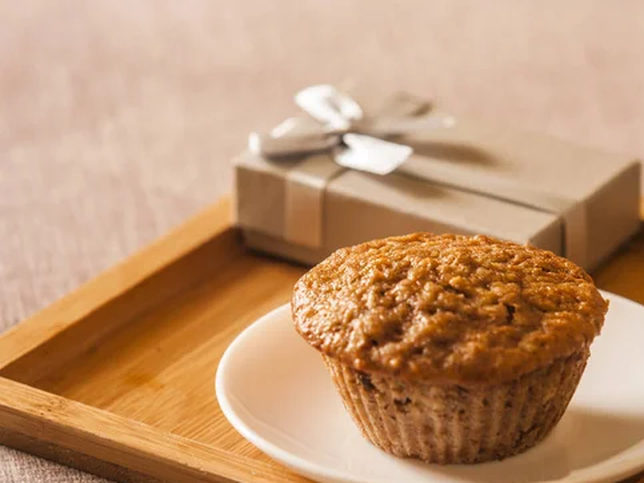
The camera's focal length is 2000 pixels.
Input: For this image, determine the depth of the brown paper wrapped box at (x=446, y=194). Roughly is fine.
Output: 0.61 m.
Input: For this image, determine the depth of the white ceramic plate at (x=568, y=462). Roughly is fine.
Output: 0.50 m.
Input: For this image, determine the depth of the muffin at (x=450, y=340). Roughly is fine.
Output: 0.48 m.
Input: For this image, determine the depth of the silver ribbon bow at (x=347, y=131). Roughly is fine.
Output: 0.64 m.
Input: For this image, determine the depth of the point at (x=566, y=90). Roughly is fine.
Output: 0.81 m.
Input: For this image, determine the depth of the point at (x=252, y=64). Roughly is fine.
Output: 0.84 m.
